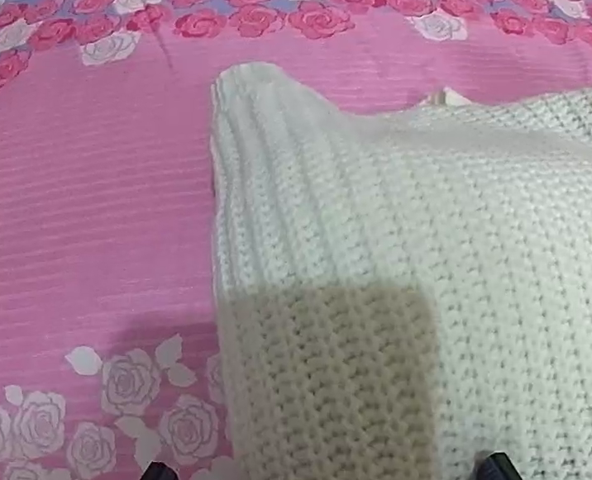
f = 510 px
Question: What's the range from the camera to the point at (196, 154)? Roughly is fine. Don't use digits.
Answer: Two hundred eighteen millimetres.

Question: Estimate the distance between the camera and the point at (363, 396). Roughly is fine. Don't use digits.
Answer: One hundred fourteen millimetres.

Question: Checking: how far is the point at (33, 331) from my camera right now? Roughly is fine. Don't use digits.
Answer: One hundred seventy-four millimetres.

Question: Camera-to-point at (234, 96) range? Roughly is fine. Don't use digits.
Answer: One hundred seventy-nine millimetres.

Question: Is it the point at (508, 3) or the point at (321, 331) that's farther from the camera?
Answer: The point at (508, 3).

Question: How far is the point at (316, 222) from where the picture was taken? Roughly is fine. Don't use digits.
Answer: One hundred thirty-eight millimetres.

